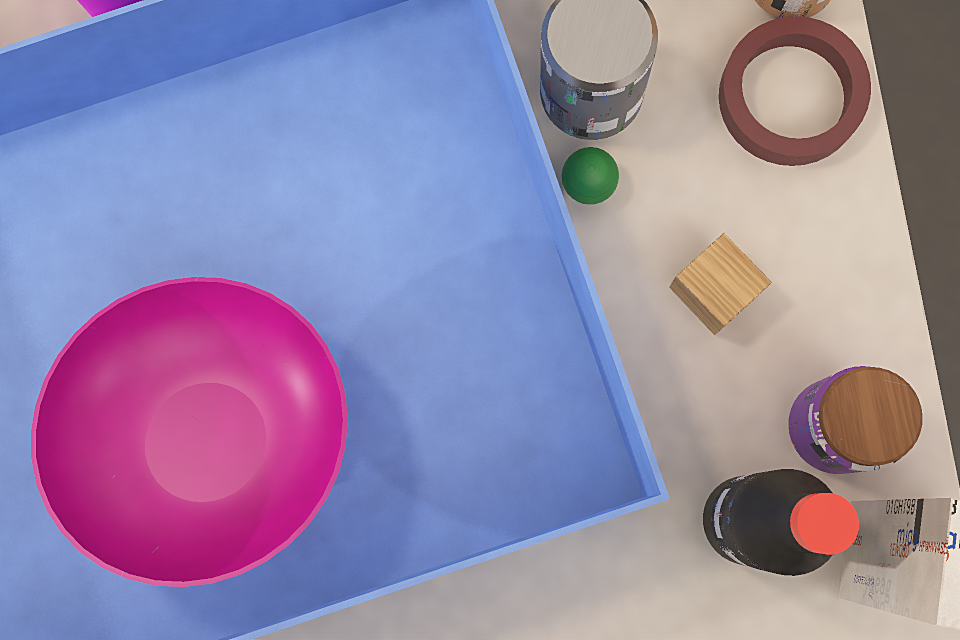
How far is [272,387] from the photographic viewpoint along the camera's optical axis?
806mm

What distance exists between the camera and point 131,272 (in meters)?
0.876

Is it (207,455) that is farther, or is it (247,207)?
(247,207)

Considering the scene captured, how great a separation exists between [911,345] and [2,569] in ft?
2.114

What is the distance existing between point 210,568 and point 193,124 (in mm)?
328

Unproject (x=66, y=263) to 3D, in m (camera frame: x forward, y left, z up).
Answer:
(0.879, 0.295, 0.040)

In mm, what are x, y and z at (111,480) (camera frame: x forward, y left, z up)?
(784, 234, -102)

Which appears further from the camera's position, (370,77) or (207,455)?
(370,77)

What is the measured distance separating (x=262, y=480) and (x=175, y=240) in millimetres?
199

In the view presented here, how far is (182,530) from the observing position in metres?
0.776

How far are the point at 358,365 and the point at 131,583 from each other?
0.214 m

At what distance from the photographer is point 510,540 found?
32.93 inches

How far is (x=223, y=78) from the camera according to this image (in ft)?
2.939

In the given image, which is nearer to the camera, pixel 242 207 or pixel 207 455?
pixel 207 455

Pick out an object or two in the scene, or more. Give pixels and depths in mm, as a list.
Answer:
- bottle (779,521): 649 mm

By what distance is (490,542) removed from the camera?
83.7cm

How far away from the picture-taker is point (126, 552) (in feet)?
2.472

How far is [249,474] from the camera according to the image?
79.0 cm
